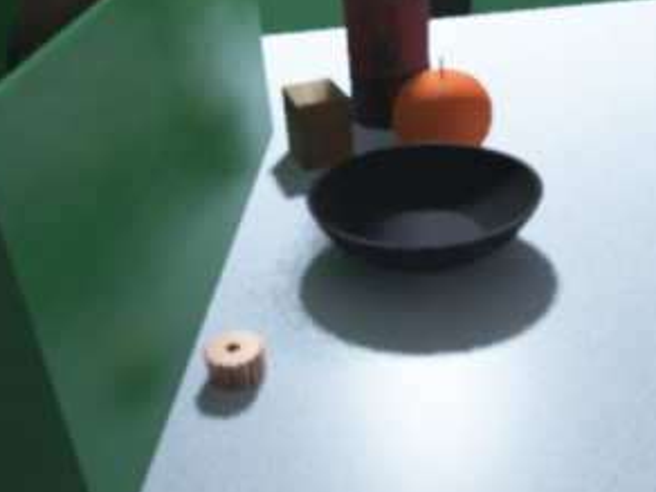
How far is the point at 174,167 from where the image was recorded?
14.98 inches

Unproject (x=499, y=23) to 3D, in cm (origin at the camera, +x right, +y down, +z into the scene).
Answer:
(16.0, -20.9, 81.1)

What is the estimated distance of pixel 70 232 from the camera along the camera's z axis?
26.7cm

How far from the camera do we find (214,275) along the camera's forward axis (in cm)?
44.5

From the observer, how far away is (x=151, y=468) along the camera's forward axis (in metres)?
0.333

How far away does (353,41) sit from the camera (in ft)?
1.953

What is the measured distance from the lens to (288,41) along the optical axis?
83.8cm

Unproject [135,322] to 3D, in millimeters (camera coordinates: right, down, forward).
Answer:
(-76, 30, 323)

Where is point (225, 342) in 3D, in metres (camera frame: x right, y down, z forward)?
(-0.047, 0.044, 0.379)

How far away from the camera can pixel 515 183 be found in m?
0.468

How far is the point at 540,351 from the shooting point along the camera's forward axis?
378 mm

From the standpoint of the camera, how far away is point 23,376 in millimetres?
249
